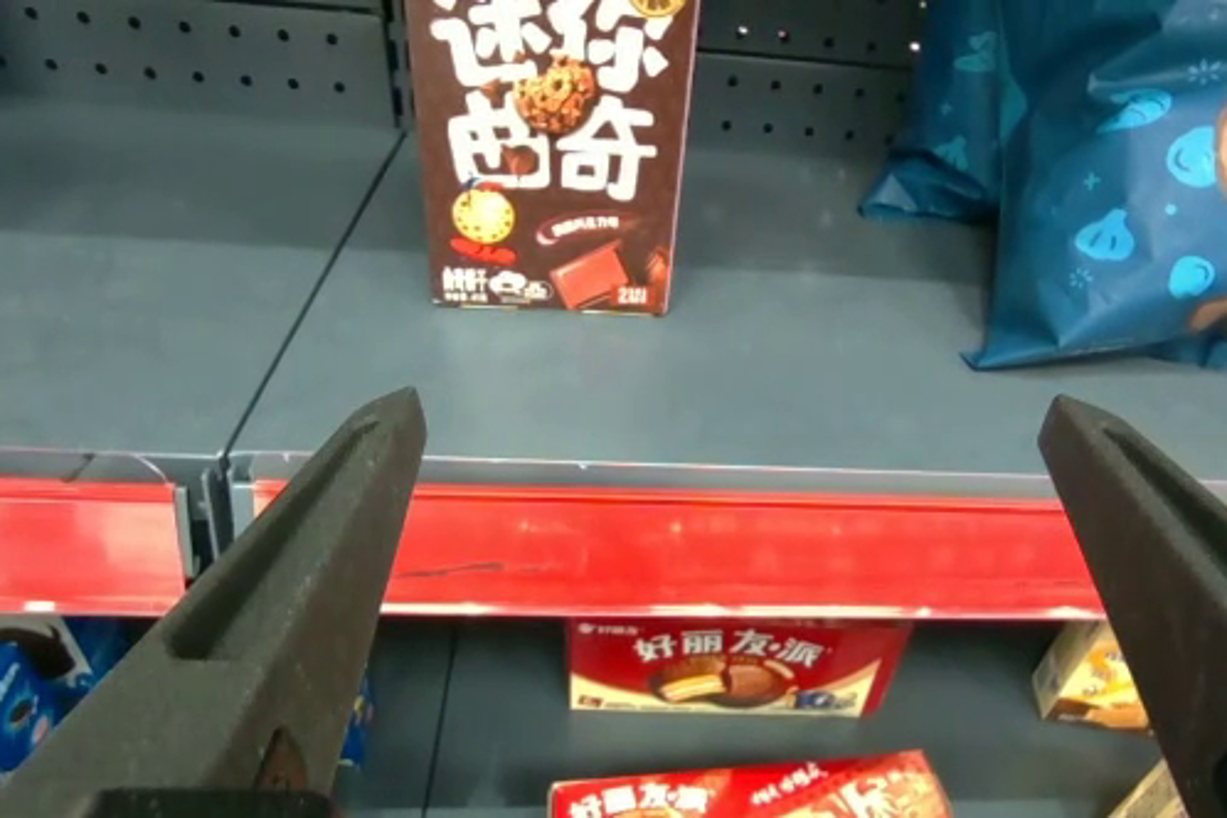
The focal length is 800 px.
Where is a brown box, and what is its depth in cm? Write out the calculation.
Location: (550, 149)
Opposite edges: (422, 157), (681, 157)
Size in pixels = 681 - 422 = 259 px
True size: about 8.9 cm
Distance from the camera = focal length * true size / size in pixels = 800 * 8.9 / 259 = 27.5 cm
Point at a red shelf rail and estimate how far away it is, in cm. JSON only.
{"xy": [686, 548], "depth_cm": 25.1}
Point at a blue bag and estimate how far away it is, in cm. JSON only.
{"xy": [1201, 171], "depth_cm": 28.0}
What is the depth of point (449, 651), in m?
0.691
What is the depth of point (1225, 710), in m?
0.081
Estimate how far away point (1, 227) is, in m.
0.323
